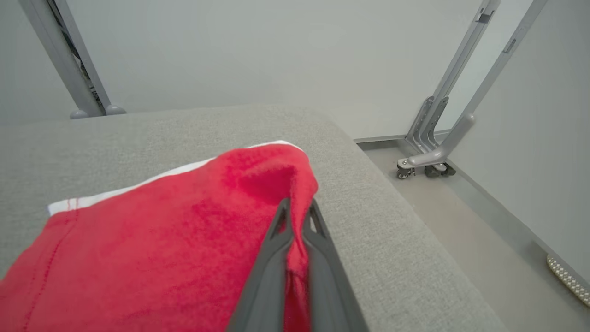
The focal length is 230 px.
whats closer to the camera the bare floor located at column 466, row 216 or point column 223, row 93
point column 223, row 93
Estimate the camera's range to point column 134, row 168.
approximately 22.0 cm
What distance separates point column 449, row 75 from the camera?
approximately 73.9 cm
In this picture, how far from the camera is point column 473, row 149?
approximately 71.1 cm
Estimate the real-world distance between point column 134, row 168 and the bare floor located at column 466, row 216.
approximately 88.8 cm
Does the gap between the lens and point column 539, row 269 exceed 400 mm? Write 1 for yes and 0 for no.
1
